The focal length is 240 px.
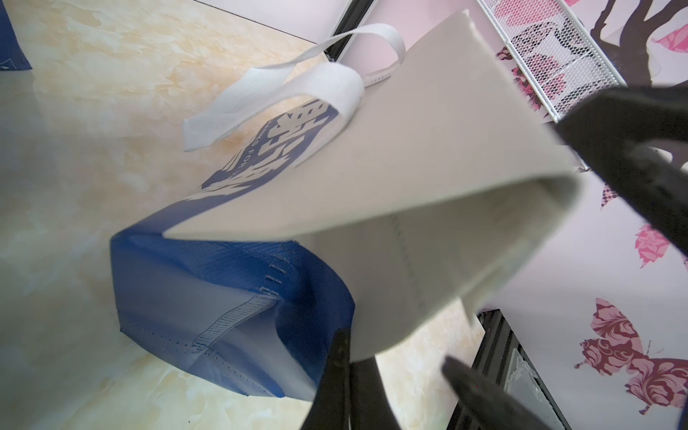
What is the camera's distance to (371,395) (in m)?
0.061

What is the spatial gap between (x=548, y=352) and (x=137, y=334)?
659 mm

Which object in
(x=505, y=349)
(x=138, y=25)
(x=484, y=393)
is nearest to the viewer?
(x=484, y=393)

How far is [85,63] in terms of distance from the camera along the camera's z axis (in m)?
0.247

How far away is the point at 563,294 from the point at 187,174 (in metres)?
0.634

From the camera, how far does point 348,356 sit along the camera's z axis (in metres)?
0.073

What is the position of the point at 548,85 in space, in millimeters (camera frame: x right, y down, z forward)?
(336, -189, 398)

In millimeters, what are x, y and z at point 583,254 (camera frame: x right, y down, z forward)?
(416, 79, 420)

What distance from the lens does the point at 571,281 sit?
0.438 meters

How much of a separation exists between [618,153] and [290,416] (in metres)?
0.276

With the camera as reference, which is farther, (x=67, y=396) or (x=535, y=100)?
(x=535, y=100)

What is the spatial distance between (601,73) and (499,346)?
17.87 inches

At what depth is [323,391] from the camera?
62 mm

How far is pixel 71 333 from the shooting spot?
0.539 feet

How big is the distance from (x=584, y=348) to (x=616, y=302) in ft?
0.334

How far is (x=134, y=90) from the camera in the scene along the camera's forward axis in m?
0.266

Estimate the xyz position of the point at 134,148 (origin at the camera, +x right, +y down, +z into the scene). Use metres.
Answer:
(-0.211, -0.055, 0.239)

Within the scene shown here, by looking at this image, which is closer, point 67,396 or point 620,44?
point 67,396

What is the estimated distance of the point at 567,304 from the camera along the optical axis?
44.8cm

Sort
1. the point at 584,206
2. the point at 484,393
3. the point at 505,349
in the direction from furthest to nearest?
1. the point at 505,349
2. the point at 584,206
3. the point at 484,393

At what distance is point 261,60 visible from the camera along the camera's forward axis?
1.411 ft

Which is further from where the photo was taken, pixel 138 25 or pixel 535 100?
pixel 535 100

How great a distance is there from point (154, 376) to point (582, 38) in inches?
25.35
